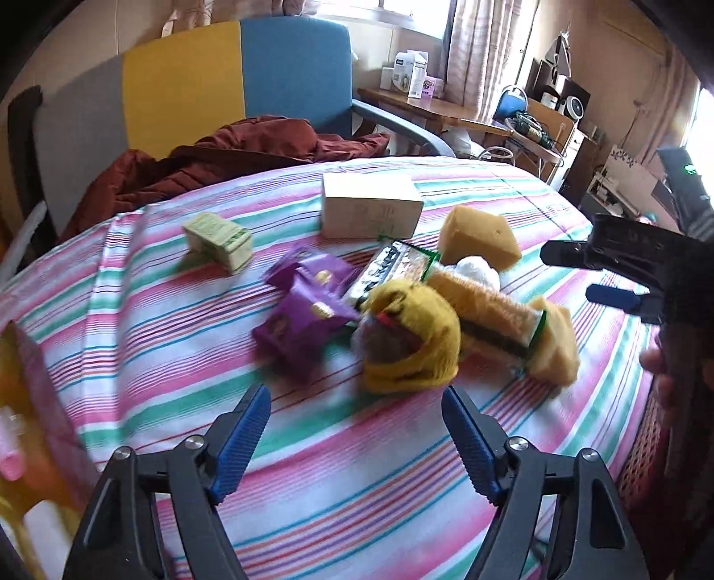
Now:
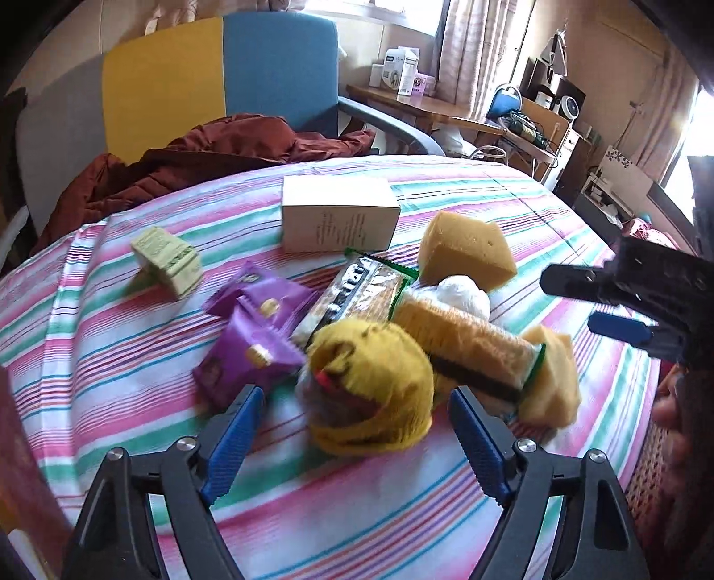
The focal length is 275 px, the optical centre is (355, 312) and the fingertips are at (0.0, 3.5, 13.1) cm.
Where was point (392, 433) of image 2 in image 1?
[430, 370]
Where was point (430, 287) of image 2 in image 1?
[450, 266]
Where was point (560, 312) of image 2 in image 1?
[562, 293]
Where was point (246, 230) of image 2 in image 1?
[287, 219]
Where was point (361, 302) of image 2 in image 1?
[396, 275]
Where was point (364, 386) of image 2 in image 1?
[413, 323]
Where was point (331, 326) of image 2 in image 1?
[382, 285]
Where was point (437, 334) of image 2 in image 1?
[459, 301]
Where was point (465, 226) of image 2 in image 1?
[477, 217]
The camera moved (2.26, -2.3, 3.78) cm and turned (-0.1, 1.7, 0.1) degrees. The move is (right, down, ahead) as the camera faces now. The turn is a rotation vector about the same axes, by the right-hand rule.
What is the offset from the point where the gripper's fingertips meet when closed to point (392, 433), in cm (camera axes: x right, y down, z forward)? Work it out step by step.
In image 1: (430, 370)
Lens distortion: too large to triangulate
Depth ≈ 12.0 cm
Right of the camera ≈ 1.8 cm
Down from the camera ≈ 5.8 cm
From the fingertips = (right, down, depth) - fingertips = (1.8, 5.8, 12.0) - (0.0, 3.5, 13.1) = (1.8, 2.3, -1.1) cm
Between the fingers? no
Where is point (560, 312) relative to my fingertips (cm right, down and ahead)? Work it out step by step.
In image 1: (562, 293)
Lens distortion: too large to triangulate
Depth ≈ 23.9 cm
Right of the camera ≈ 22.6 cm
Down from the camera ≈ 0.0 cm
From the fingertips = (right, down, depth) - fingertips = (22.6, 0.0, 23.9) - (0.0, 3.5, 13.1) = (22.6, -3.5, 10.8) cm
Between the fingers? no
